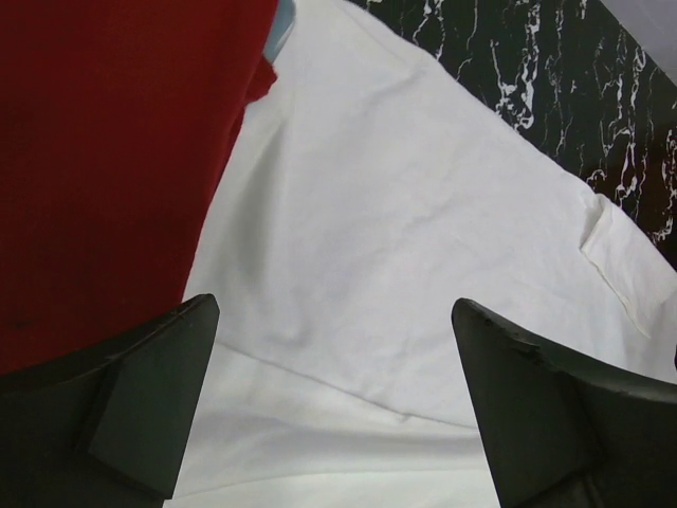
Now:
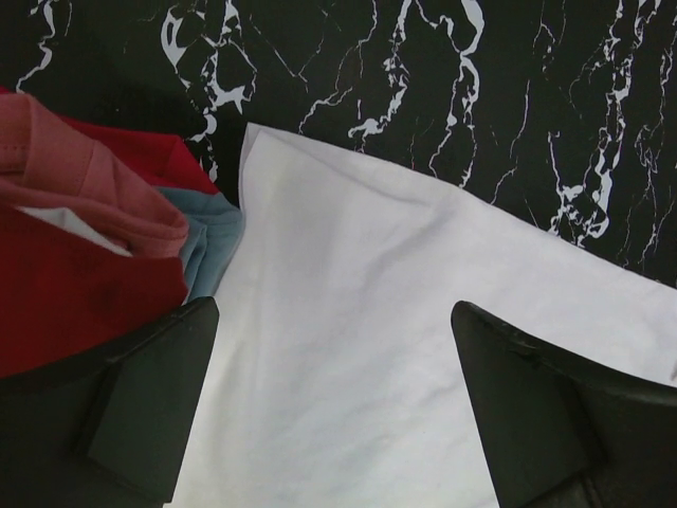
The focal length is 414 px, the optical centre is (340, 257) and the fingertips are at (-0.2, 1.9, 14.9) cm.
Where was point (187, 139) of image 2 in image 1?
out of view
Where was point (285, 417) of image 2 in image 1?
[301, 215]
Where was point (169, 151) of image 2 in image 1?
out of view
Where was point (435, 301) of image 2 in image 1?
[414, 141]
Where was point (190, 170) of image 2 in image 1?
out of view
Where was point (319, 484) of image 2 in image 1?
[329, 285]
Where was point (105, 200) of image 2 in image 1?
out of view
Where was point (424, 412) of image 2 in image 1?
[410, 235]
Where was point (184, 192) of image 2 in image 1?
out of view
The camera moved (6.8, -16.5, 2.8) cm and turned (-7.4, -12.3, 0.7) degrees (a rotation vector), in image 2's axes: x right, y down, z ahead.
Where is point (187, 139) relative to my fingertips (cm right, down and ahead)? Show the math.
Match in image 1: out of view, so can't triangulate
Depth ≈ 21.9 cm
Right of the camera = (x - centre x) * depth / focal length = (187 - 340) * 21.9 / 414 = -8.1 cm
Down from the camera = (y - centre y) * depth / focal length = (139 - 257) * 21.9 / 414 = -6.2 cm
Offset = (right, down, depth) - fingertips = (-8.1, -6.2, 21.9) - (-0.2, 1.9, 14.9) = (-7.9, -8.1, 7.0) cm
Is that point where the fingertips would close? no
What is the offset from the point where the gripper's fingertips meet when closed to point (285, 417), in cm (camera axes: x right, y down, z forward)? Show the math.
Match in image 1: (301, 215)
Lens distortion: small
Without the rotation = (301, 215) rotated by (7.4, 12.3, -0.7) degrees = (390, 159)
Parallax in y = 159 - 417 = -258 px
Pixels from centre = 159 - 257 = -98 px
Depth = (focal length * move down - pixels from centre * move ahead) / parallax = (414 * (-16.5) - (-98) * 2.8) / (-258) = (-6831 - (-274.4)) / (-258) = -6556.6 / (-258) = 25.4 cm
Right of the camera = (x - centre x) * depth / focal length = (285 - 340) * 25.4 / 414 = -3.4 cm
Down from the camera = (y - centre y) * depth / focal length = (417 - 257) * 25.4 / 414 = 9.8 cm
Offset = (right, down, depth) - fingertips = (-3.4, 9.8, 25.4) - (-0.2, 1.9, 14.9) = (-3.2, 7.9, 10.5) cm
Is that point where the fingertips would close? no
